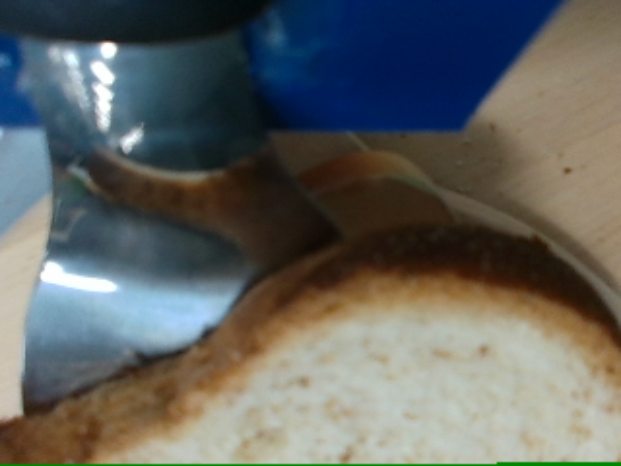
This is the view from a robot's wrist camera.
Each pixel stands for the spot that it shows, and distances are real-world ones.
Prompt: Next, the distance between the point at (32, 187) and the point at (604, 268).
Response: About 4.5 inches

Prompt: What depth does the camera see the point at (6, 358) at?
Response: About 4.8 inches

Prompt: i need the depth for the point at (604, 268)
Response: About 4.9 inches

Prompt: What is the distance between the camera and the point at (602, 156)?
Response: About 4.6 inches

